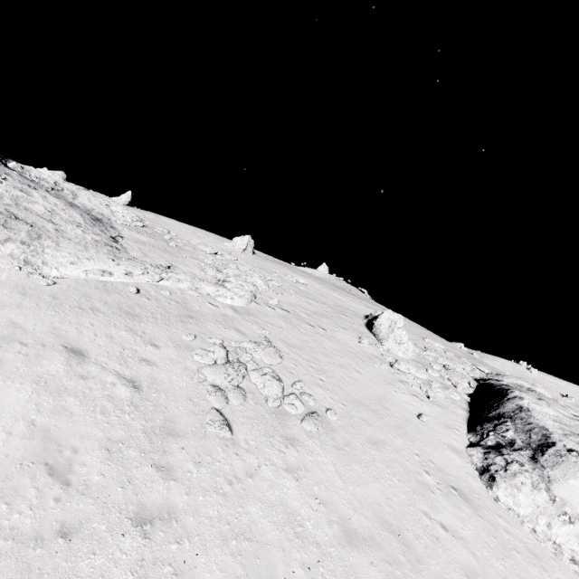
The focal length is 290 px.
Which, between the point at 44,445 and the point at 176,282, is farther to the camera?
the point at 176,282

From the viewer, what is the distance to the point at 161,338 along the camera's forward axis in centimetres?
1225

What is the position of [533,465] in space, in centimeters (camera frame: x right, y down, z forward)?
(998, 720, 1185)

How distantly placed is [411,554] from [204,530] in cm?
593

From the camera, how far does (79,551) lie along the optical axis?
5.51 meters

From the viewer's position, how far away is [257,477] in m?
8.32

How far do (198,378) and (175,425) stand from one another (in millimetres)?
2145

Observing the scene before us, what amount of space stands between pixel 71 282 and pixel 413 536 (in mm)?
16571

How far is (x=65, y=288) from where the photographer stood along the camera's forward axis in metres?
12.9

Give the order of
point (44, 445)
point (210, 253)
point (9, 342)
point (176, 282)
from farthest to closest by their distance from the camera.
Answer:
point (210, 253) → point (176, 282) → point (9, 342) → point (44, 445)

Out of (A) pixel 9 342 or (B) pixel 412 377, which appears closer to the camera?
(A) pixel 9 342

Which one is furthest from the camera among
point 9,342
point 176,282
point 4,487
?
point 176,282

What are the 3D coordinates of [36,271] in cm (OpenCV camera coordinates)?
(-1112, -78, 1273)

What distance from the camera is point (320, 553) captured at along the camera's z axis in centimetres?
723

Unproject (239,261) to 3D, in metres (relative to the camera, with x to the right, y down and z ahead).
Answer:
(-5.42, -3.08, 31.25)

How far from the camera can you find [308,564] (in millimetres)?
6902

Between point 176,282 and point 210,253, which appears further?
point 210,253

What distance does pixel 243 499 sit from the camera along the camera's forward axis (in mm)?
7602

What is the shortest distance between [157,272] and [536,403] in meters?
22.7

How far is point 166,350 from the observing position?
38.3ft

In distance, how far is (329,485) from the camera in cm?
905

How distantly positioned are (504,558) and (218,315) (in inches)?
583

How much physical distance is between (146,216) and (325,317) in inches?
1104
